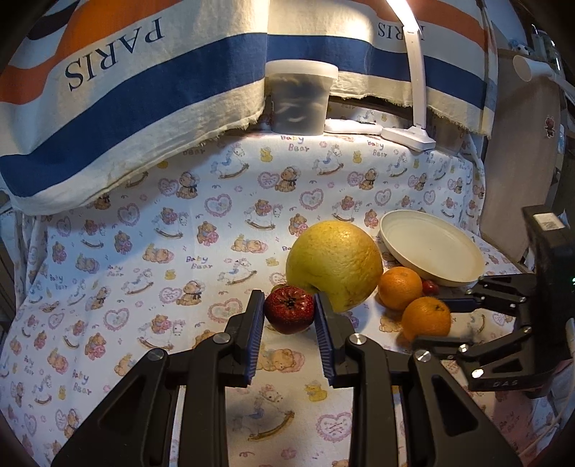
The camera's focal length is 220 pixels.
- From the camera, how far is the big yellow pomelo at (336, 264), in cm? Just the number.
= 16.8
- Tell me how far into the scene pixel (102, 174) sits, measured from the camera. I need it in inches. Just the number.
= 6.6
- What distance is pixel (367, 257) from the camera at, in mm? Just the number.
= 174
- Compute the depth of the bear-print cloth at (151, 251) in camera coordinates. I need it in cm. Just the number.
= 26.9
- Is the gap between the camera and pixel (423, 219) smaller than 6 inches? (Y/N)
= N
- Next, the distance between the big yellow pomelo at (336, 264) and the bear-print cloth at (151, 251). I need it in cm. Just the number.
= 25.0
